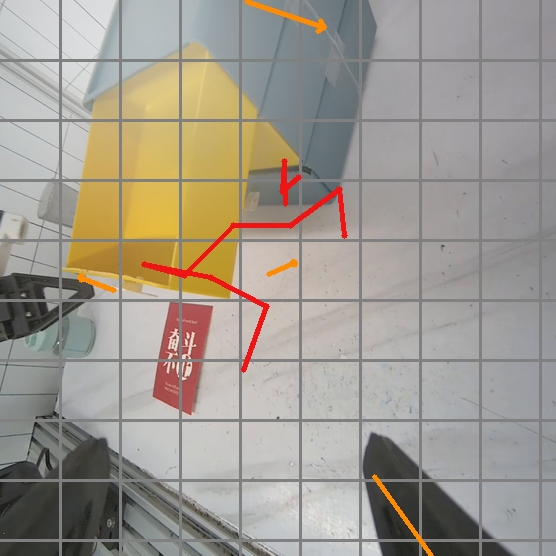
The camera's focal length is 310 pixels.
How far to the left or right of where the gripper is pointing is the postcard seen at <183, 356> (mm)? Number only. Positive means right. -77
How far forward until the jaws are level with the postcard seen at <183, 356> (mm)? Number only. 297
